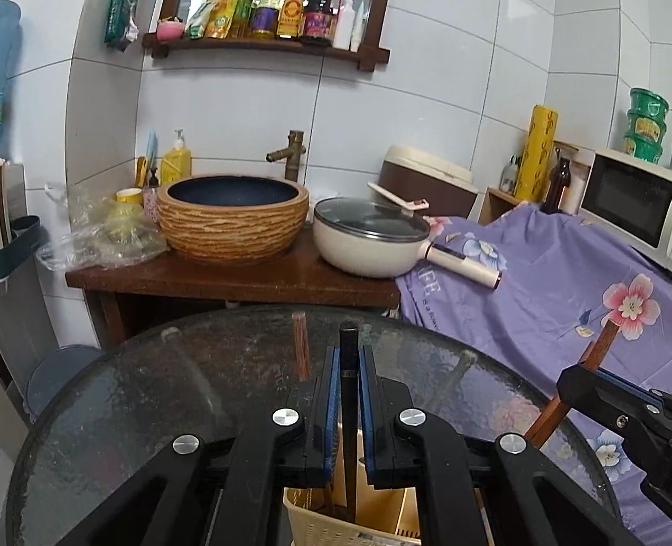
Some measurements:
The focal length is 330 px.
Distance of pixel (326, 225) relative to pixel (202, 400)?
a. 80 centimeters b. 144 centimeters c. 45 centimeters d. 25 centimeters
c.
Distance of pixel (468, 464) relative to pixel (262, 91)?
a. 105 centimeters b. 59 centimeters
a.
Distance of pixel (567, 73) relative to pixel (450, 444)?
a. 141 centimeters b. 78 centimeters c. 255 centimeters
a.
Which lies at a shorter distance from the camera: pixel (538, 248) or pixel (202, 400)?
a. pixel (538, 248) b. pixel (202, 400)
b.
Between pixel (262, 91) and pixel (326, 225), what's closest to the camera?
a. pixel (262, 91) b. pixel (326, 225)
b.
